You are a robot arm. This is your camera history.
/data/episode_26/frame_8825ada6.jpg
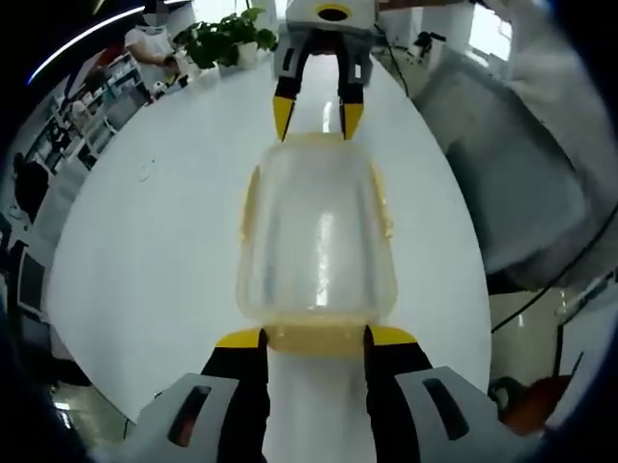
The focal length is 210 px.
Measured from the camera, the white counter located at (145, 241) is 0.244 metres away.
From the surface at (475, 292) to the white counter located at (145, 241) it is 0.473 metres.
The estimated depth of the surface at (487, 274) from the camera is 0.201 metres.
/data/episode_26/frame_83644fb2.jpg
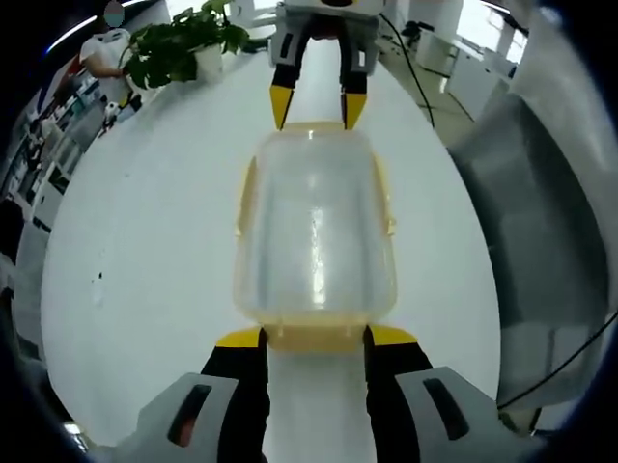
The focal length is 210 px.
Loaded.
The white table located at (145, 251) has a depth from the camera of 0.210 metres.
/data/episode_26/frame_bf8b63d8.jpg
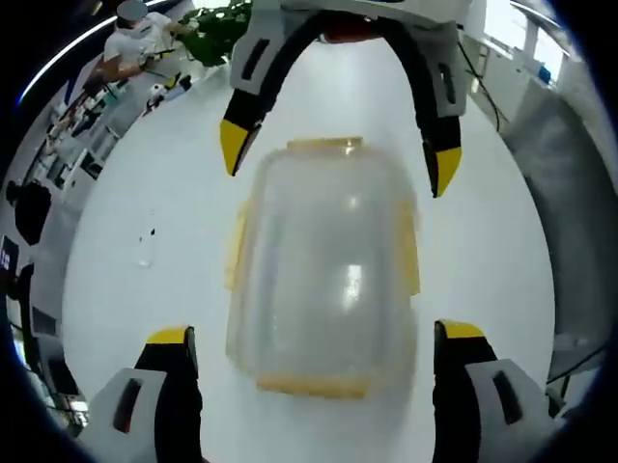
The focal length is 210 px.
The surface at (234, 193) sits 0.240 metres from the camera.
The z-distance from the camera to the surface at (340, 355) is 0.149 metres.
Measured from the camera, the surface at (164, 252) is 0.222 metres away.
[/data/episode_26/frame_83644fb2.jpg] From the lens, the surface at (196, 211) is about 0.233 metres away.
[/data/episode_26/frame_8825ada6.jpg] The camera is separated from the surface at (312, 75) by 0.469 metres.
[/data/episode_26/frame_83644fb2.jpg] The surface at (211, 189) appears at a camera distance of 0.246 metres.
